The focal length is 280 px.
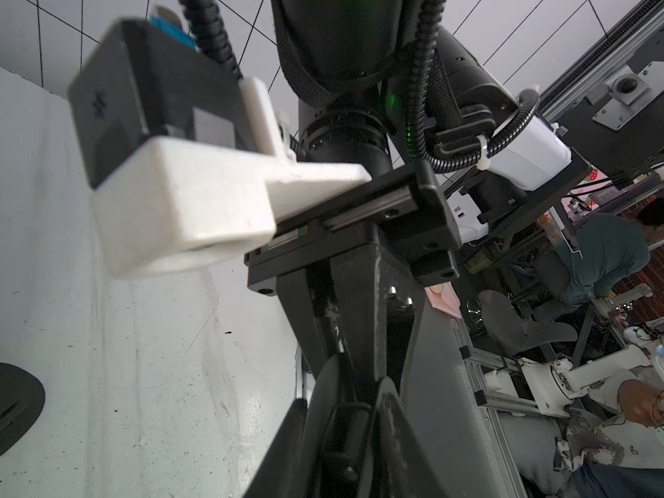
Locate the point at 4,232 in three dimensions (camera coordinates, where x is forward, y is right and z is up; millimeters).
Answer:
(329, -383, 18)

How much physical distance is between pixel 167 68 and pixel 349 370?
0.328 ft

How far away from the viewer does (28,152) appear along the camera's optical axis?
15.38 inches

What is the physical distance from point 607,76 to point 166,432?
882mm

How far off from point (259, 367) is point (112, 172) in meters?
0.42

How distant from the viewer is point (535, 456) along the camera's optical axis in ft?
2.26

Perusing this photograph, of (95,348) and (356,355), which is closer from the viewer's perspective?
(356,355)

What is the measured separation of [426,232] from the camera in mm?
121

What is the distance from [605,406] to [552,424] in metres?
0.14

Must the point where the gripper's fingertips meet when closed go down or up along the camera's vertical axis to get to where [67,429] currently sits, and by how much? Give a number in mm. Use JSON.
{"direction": "down", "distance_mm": 116}

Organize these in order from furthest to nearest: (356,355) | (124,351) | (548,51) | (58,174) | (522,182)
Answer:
1. (548,51)
2. (58,174)
3. (124,351)
4. (522,182)
5. (356,355)

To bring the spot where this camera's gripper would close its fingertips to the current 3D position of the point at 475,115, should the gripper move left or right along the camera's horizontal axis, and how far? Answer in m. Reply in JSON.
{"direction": "right", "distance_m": 0.088}

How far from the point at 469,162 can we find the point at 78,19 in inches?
24.46

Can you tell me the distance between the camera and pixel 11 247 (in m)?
0.33

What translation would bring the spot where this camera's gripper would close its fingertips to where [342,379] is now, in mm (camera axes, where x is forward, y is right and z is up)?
(6, 4, 7)

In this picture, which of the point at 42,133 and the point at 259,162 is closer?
the point at 259,162

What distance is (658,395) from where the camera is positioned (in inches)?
25.08

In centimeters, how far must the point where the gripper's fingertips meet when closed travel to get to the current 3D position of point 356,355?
2.0

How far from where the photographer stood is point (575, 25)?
47.3 centimetres

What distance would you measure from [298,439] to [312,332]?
0.185ft

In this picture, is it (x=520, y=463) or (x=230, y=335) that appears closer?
(x=230, y=335)

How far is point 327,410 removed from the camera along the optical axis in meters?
0.08

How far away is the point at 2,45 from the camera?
0.46m

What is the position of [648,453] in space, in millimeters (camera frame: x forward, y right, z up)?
(657, 754, -458)

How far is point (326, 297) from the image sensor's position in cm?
12.5

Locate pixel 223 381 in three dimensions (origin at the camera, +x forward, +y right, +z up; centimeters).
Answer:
(38.3, -14.8, -17.1)

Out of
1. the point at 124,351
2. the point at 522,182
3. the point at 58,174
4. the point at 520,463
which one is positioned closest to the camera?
the point at 522,182
